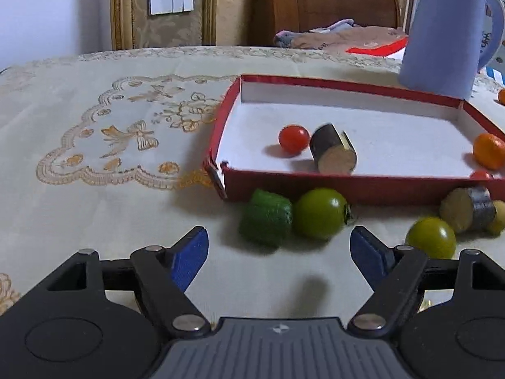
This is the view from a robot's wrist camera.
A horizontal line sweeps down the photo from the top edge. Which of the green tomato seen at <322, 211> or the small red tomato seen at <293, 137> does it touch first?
The small red tomato
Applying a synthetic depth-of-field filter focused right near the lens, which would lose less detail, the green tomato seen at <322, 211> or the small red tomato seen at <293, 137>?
The green tomato
